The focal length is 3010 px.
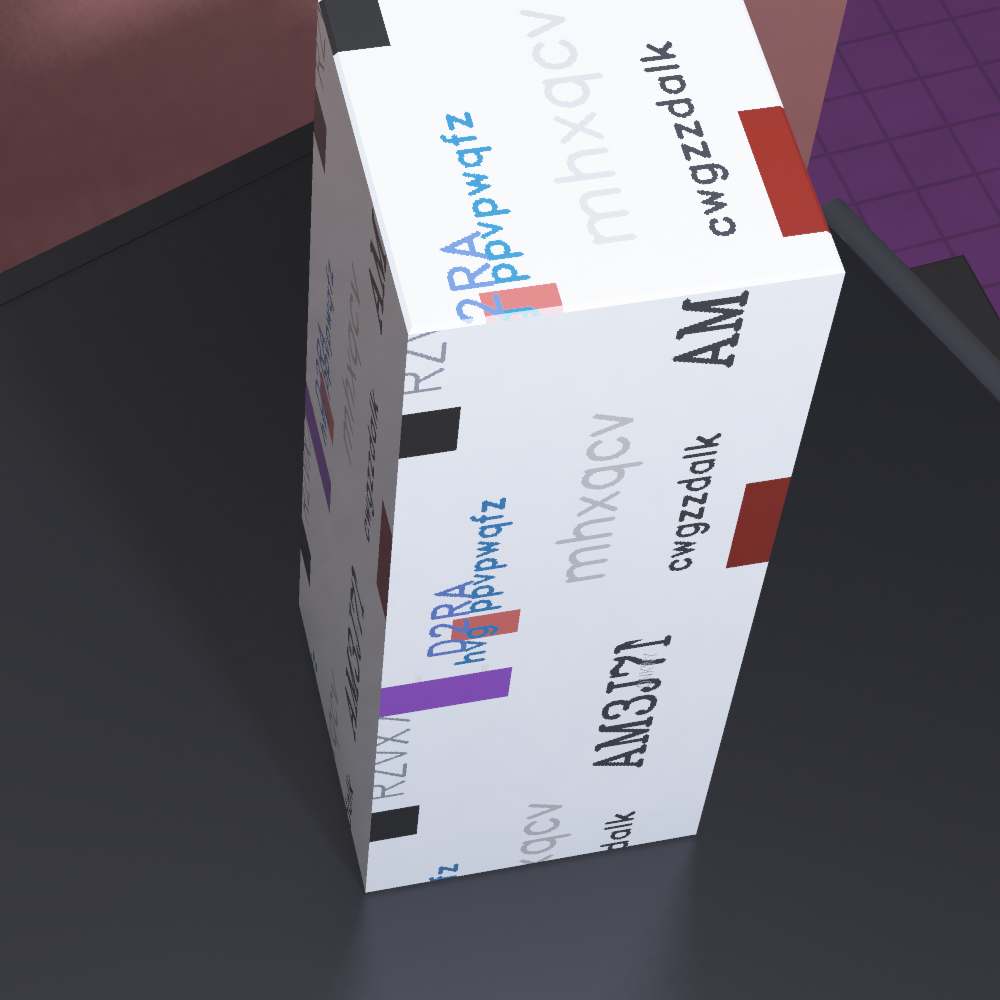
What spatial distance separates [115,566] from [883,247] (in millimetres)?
241

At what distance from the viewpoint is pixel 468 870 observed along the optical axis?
0.623 metres

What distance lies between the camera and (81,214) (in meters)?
1.136

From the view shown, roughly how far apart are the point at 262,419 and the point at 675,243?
226 mm

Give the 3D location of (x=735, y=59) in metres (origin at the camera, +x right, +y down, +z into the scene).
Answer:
(0.039, -0.073, 0.501)

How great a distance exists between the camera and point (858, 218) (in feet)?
2.617

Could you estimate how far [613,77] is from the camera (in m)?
0.497

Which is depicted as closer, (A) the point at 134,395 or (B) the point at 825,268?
(B) the point at 825,268

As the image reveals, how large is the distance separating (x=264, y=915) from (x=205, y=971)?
1.7 centimetres

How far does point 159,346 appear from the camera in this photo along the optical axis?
0.697m

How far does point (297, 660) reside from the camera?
2.138 feet

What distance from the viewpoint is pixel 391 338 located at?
0.481m

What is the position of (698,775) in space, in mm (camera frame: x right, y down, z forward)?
(40, 56, 611)

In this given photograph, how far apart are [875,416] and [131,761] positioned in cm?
19.3

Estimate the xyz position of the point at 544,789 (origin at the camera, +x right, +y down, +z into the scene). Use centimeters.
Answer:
(0.9, 5.8, 60.1)

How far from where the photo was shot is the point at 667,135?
491 millimetres

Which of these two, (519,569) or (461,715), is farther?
(461,715)

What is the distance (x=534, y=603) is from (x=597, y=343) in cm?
7.6

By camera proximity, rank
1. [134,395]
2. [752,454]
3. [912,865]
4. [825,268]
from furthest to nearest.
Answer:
[134,395] > [912,865] > [752,454] > [825,268]

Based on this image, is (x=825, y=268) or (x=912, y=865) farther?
(x=912, y=865)

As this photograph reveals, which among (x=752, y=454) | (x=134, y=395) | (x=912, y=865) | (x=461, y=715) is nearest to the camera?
(x=752, y=454)

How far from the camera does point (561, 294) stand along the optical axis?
470 millimetres

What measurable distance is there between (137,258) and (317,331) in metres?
0.157
